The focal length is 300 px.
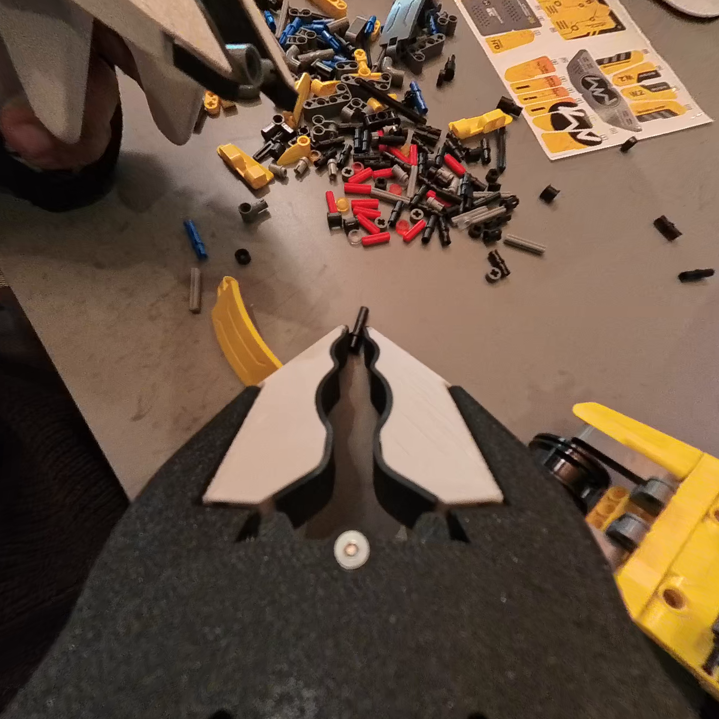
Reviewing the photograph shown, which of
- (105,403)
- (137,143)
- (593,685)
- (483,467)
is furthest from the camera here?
(137,143)

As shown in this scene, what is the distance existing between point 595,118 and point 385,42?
152mm

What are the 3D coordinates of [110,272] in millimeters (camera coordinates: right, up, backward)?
(-130, 45, -157)

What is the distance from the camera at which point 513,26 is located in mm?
225

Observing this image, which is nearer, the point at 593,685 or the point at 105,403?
the point at 593,685

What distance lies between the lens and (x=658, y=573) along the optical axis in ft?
0.305

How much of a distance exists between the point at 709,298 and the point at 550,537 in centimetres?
21.1

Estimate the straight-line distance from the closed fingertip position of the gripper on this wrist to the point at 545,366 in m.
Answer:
0.098

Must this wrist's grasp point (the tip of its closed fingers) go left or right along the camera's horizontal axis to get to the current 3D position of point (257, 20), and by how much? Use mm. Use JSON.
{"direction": "left", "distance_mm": 27}

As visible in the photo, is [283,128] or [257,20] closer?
[257,20]

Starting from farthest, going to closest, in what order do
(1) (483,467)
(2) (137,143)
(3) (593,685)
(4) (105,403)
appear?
(2) (137,143) → (4) (105,403) → (1) (483,467) → (3) (593,685)

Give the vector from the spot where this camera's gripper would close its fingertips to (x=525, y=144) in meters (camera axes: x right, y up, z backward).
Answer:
(0.108, 0.125, -0.043)

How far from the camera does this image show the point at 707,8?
23.6 centimetres

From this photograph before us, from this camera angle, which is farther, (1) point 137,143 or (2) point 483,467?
(1) point 137,143

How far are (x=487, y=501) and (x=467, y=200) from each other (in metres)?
0.169

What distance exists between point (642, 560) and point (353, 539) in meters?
0.103

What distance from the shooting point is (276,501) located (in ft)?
0.210

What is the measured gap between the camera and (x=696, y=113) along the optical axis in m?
0.210

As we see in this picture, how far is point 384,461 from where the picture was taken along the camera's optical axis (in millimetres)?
72

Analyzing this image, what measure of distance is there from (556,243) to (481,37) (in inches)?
6.88

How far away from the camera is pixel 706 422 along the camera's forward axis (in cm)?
15.3

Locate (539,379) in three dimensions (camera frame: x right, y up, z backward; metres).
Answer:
(0.092, -0.010, -0.155)

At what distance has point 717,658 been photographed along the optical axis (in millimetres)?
73

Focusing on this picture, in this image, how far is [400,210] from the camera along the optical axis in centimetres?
17.1

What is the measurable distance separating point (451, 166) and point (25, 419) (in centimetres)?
30.8

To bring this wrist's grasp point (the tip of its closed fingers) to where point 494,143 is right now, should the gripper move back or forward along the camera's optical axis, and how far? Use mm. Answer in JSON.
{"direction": "forward", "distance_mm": 42}

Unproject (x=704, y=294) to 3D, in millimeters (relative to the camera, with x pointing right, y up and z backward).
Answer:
(197, 37, -173)
